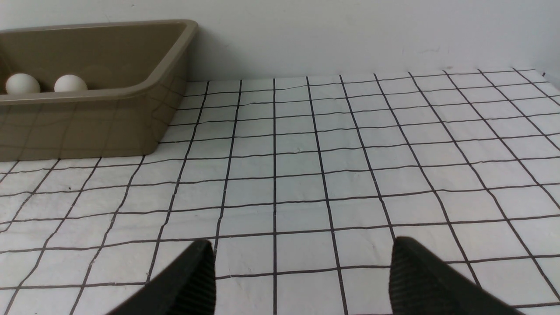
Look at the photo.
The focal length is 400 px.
The extra depth of pixel (294, 214) over pixel (360, 285) is 6.4 cm.
The extra depth of pixel (235, 236) over pixel (510, 298) is 6.0 cm.
The extra depth of pixel (218, 177) over pixel (148, 240) is 6.7 cm.
Looking through the camera, the box at pixel (131, 118) is about 39.9 cm away.
From the lens, pixel (185, 208) is about 36.7 cm away.
The Euclidean distance from the box at pixel (131, 118) to pixel (294, 214) measures 19.3 cm.
